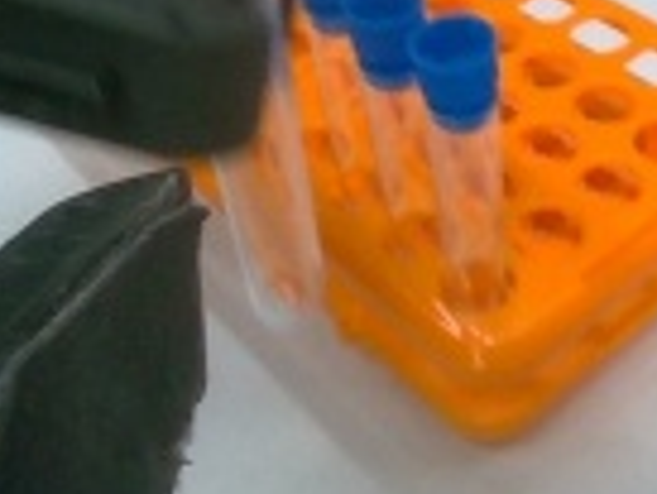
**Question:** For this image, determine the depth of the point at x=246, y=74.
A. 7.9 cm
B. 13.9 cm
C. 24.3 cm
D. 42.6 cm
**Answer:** B

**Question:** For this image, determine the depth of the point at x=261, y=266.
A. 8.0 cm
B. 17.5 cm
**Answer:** B

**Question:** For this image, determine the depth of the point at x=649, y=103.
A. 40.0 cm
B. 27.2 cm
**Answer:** B

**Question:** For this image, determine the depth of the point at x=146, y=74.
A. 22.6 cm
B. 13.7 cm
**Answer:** B

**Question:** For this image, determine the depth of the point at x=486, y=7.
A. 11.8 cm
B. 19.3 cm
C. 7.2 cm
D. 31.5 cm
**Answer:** D

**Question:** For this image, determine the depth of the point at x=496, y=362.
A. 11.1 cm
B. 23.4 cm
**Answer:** B

